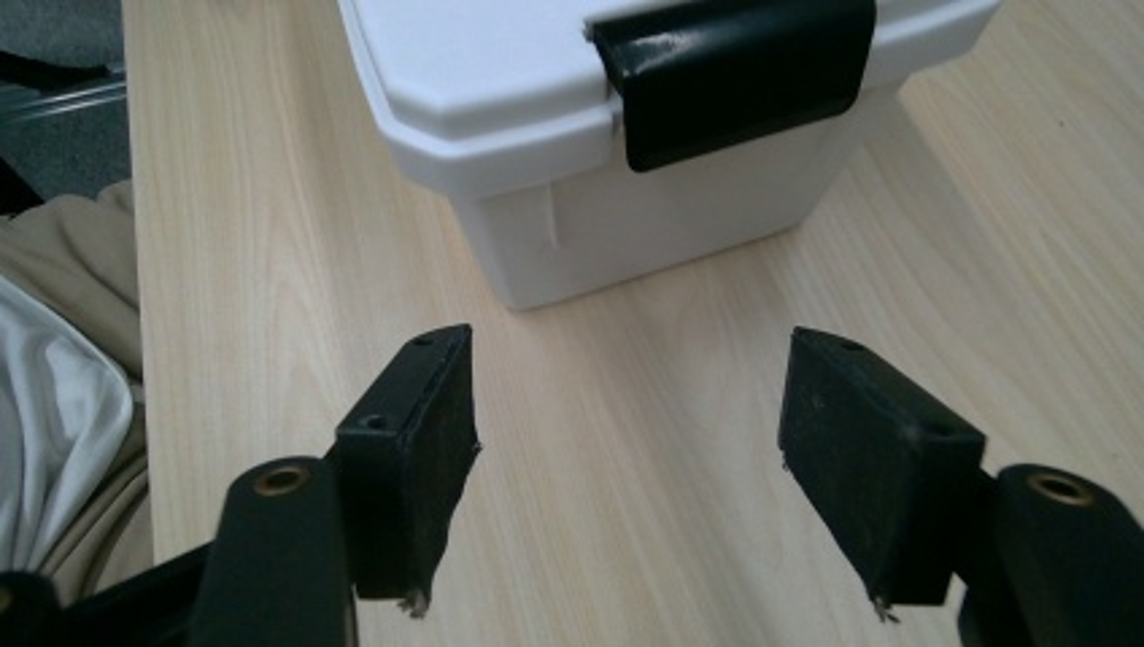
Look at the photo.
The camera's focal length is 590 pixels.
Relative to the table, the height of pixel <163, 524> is 0.0 cm.
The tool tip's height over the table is 14.6 cm.
